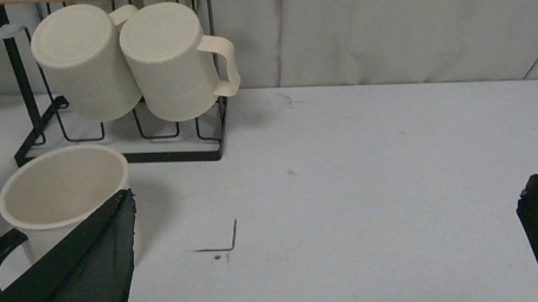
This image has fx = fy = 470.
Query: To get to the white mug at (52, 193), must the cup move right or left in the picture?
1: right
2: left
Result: 2
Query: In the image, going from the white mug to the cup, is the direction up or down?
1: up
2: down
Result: 1
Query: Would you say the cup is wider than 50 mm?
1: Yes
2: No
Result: 1
